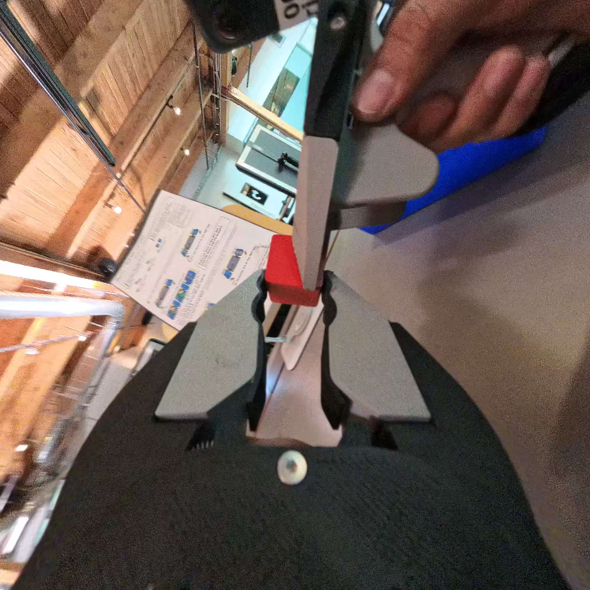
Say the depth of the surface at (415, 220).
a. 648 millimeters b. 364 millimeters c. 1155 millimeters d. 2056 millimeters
b
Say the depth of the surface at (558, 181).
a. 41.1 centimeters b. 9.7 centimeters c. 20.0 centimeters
c
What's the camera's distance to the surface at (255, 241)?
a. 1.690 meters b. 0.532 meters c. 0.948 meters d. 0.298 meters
b
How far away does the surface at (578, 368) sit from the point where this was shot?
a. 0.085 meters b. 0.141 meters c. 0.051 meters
b
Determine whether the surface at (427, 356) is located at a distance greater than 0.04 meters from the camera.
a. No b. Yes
b
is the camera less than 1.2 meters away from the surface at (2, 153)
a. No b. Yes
a
